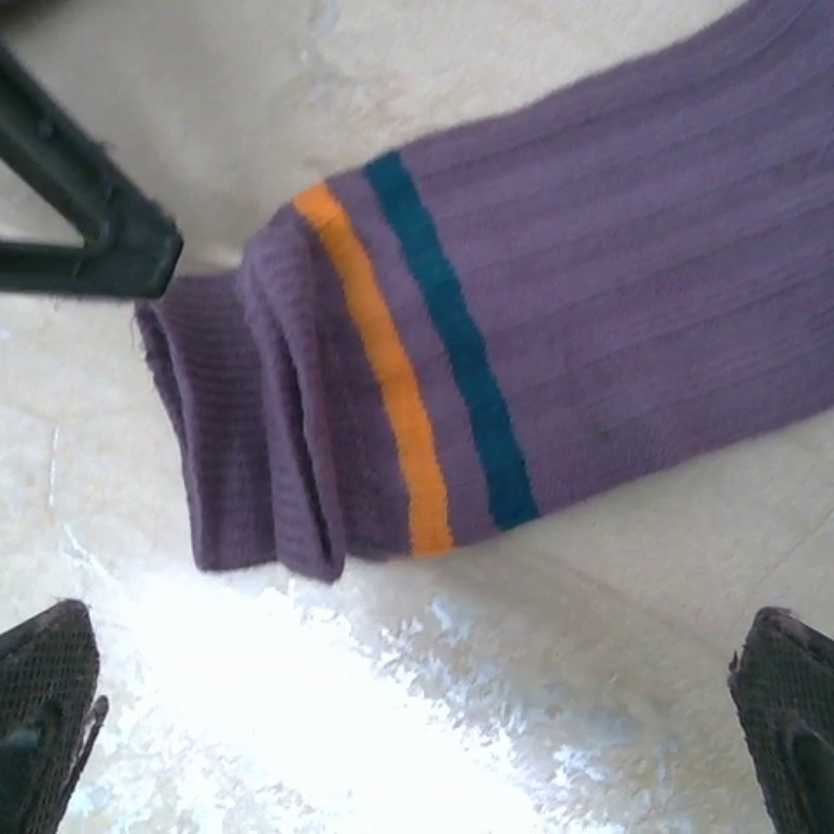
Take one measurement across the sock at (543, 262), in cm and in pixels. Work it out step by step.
Physical size ~ 9.4 cm
Opposite edges: (486, 119), (630, 479)
Size in pixels = sqrt((630 - 486)**2 + (479 - 119)**2) = 388 px
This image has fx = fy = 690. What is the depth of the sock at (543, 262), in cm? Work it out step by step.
Depth = focal length * physical size / size in pixels = 690 * 9.4 / 388 = 16.7 cm
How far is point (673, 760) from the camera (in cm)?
13.9
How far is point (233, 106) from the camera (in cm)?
19.0
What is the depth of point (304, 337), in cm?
14.0
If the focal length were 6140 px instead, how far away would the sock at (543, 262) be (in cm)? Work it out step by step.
Depth = focal length * physical size / size in pixels = 6140 * 9.4 / 388 = 148.8 cm
